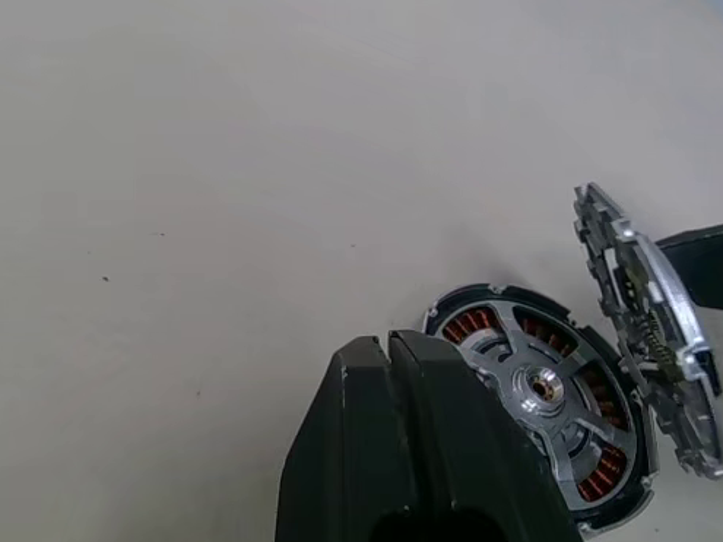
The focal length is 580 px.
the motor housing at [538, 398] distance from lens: 7 inches
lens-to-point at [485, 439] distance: 3 inches
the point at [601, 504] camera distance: 7 inches
